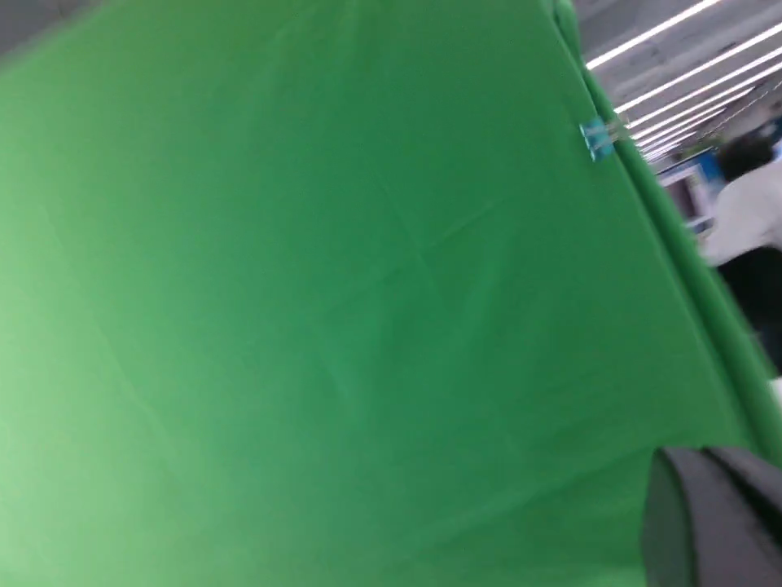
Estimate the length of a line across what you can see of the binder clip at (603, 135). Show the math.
Actual span ≈ 2.8 cm
Edges: (586, 143), (623, 127)
Apparent span = √((623 − 586)² + (143 − 127)²) = 40 px
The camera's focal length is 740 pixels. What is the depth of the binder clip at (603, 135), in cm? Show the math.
Distance = focal length × actual span ÷ apparent span = 740 × 2.8 ÷ 40 = 51.8 cm
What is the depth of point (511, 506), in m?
0.533
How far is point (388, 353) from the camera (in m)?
0.544
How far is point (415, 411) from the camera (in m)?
0.541
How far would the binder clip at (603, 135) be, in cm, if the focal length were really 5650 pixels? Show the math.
Distance = focal length × actual span ÷ apparent span = 5650 × 2.8 ÷ 40 = 395.5 cm
